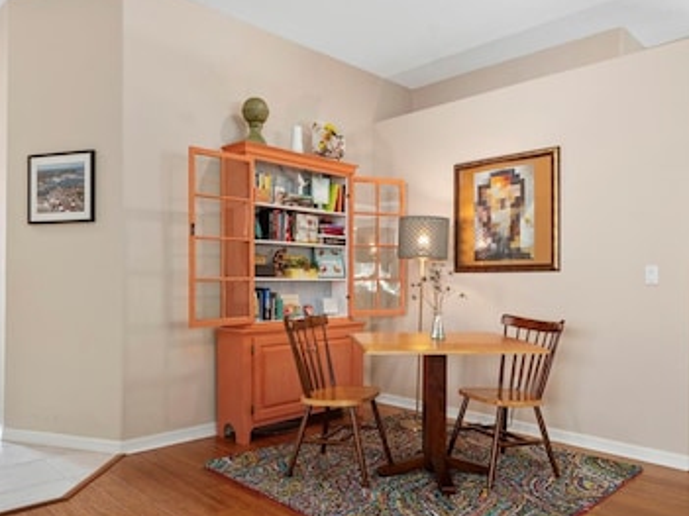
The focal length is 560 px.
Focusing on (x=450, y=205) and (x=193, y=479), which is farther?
(x=450, y=205)

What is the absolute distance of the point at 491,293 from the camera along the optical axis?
4.25 m

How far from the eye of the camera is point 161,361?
369 cm

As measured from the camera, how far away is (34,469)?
320 cm

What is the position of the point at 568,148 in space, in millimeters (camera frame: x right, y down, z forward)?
(1540, -753, 3836)

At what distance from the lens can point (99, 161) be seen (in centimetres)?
361

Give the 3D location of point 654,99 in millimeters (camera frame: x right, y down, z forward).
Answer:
(1909, -975, 3436)

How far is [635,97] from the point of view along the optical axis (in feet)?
11.6

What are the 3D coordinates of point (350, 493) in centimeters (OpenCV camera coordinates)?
(3, 121, 283)

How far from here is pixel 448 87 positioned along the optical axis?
5.49m

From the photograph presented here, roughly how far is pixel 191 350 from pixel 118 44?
2053 millimetres

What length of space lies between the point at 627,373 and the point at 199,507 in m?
2.67

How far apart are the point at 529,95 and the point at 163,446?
3523 millimetres

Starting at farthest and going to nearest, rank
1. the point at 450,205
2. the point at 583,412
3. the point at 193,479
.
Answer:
the point at 450,205
the point at 583,412
the point at 193,479

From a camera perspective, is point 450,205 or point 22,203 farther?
point 450,205

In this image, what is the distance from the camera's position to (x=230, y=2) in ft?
12.9

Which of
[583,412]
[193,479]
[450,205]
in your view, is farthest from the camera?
[450,205]

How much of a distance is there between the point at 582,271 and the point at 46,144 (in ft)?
12.1

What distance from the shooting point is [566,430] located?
12.3ft

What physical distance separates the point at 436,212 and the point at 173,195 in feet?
6.94

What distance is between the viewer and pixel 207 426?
12.7 ft

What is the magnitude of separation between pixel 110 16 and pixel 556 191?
318 centimetres
